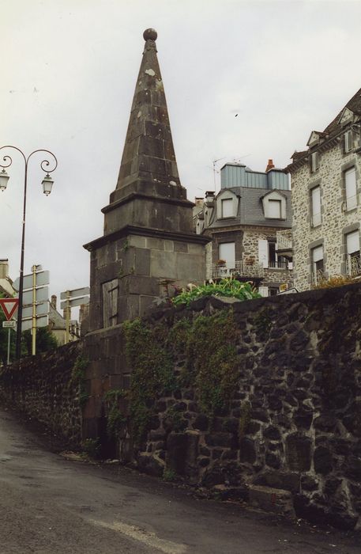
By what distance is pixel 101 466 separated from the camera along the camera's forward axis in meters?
11.3

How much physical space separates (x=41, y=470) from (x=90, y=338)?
3462 mm

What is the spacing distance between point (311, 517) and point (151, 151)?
318 inches

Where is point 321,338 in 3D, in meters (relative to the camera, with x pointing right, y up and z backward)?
(1.57, -0.68, -7.79)

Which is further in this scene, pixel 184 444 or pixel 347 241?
pixel 347 241

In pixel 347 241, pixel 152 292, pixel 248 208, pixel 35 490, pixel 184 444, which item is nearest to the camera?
pixel 35 490

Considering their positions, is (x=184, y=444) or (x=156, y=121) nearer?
(x=184, y=444)

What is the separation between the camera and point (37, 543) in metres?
5.86

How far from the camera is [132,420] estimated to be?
1113 cm

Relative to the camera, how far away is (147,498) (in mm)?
8430

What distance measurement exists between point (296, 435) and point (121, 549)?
2.72m

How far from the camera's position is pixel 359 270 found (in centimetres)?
3141

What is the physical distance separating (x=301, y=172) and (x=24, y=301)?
19.0 m

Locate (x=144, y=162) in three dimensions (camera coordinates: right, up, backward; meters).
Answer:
(-0.69, 2.18, -13.42)

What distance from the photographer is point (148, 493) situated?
8.84 meters

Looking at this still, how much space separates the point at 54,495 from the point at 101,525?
1.51 metres

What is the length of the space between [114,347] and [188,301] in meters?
2.25

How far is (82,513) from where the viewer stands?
7.22 meters

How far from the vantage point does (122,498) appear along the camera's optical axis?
8.28m

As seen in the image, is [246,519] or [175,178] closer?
[246,519]

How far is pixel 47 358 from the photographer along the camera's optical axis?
1628cm

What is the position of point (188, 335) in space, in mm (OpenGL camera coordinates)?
(112, -823, -9977)

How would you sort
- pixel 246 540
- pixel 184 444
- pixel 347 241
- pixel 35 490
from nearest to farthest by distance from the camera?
pixel 246 540 < pixel 35 490 < pixel 184 444 < pixel 347 241
